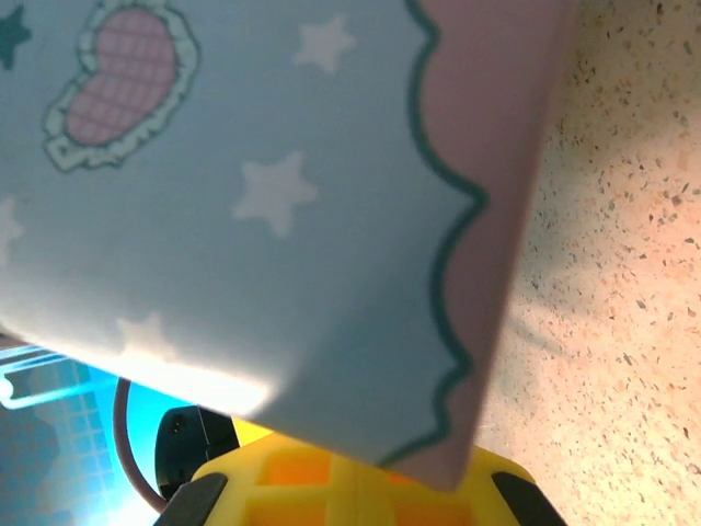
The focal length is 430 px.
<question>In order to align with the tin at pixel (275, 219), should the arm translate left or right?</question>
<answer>left</answer>
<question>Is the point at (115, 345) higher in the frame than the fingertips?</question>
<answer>yes</answer>
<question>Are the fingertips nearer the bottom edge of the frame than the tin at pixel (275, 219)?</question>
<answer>yes</answer>
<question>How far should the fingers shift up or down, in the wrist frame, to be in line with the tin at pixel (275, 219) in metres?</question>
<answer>up: 0.055</answer>
